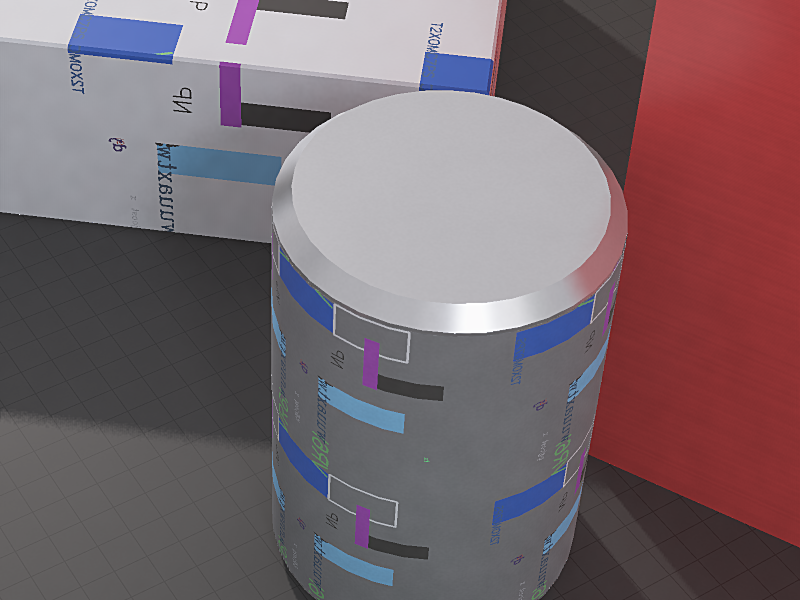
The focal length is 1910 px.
Need depth of the can located at column 437, row 346 from the camera.
(a) 37.4 cm
(b) 17.2 cm

a

What's the straight distance from the can located at column 437, row 346 over to the surface at column 459, row 530?
(a) 5.8 cm
(b) 3.8 cm

a

please estimate depth for the surface at column 411, row 338
(a) 37.4 cm
(b) 81.9 cm
(c) 392.6 cm
(d) 179.3 cm

a

what is distance between the surface at column 439, row 251 and the surface at column 142, row 404
(a) 4.6 cm
(b) 8.1 cm
(c) 14.1 cm

c

Any idea how far the surface at column 411, row 338 is from the surface at column 209, row 587?
(a) 11.3 cm
(b) 20.5 cm

a

Give me the depth of the surface at column 202, row 229.
(a) 26.1 cm
(b) 53.9 cm

b

Is distance camera to the surface at column 142, row 404 smaller than 40 cm?
(a) Yes
(b) No

b

